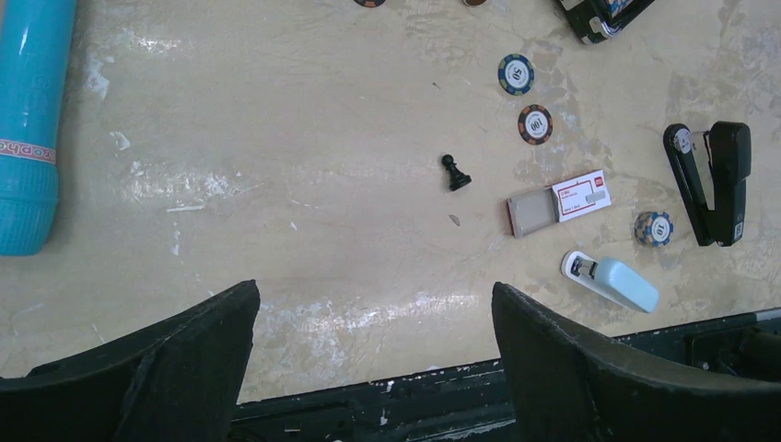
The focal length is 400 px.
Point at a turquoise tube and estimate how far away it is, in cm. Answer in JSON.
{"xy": [36, 31], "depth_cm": 24.5}
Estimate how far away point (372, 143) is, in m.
0.34
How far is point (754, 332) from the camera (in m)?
0.49
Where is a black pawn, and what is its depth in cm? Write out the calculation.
Location: (460, 179)
Opposite edges: (446, 154), (462, 186)
Size in pixels = √((462 - 446)² + (186 - 154)²) = 36 px
Physical size ≈ 3.3 cm
Depth = focal length · physical size / size in pixels = 400 · 3.3 / 36 = 36.7 cm
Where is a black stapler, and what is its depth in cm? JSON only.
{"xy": [716, 223], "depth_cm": 45.1}
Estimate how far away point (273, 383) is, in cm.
32.7
